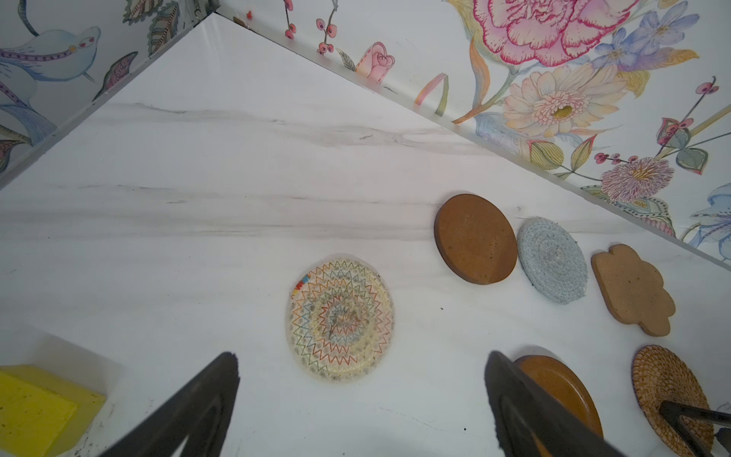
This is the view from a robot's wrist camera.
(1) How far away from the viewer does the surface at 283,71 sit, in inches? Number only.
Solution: 13.9
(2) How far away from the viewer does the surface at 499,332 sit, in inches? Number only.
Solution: 11.0
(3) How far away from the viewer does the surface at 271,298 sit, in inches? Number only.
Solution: 9.4
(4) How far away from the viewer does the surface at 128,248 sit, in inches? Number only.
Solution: 8.9
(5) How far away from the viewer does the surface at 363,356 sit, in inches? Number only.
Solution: 9.3
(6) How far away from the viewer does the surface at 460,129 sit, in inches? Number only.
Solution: 16.6
